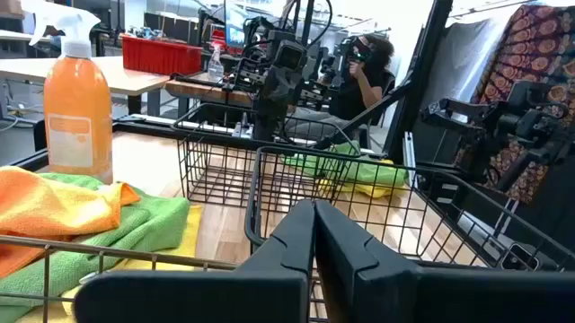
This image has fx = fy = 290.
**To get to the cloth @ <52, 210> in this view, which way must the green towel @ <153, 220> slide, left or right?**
Left.

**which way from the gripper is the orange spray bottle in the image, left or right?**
Left.

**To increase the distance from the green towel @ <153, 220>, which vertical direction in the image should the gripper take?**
Up.

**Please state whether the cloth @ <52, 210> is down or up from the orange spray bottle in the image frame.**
Down.

